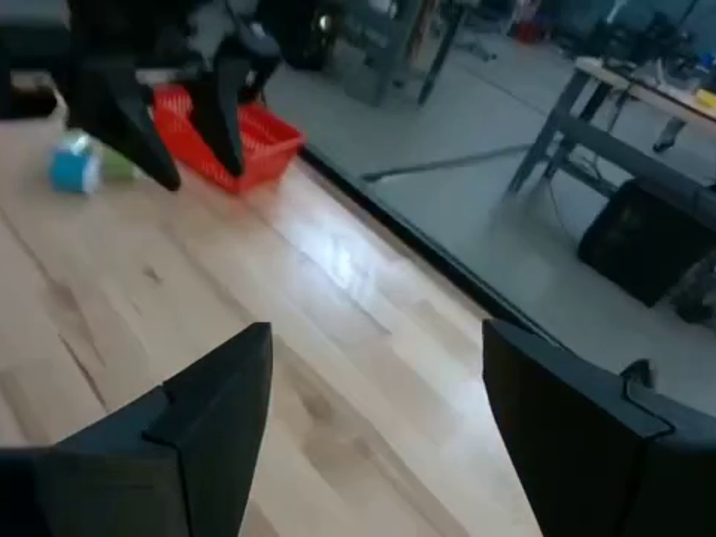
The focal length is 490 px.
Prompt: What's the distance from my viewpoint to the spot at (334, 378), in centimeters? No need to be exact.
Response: 38 centimeters

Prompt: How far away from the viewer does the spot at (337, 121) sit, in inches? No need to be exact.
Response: 118 inches

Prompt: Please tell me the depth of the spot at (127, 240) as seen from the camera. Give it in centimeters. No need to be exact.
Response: 42 centimeters

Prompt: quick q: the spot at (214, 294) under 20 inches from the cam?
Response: Yes

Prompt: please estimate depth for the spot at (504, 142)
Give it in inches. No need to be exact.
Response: 149 inches

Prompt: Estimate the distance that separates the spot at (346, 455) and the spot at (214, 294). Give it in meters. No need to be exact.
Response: 0.17 meters

